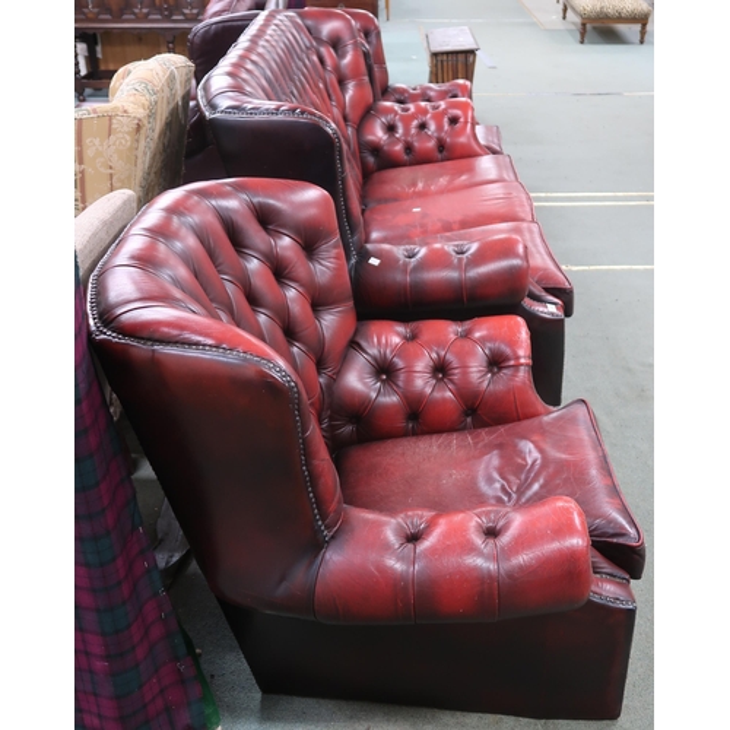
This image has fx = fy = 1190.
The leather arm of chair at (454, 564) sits 1.92 m from the camera.
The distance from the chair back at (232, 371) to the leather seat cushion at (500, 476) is 0.71 m.
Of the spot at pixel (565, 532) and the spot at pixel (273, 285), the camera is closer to the spot at pixel (565, 532).
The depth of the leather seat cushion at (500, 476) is 2.30 m.
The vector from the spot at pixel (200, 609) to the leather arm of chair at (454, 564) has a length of 0.83 m.
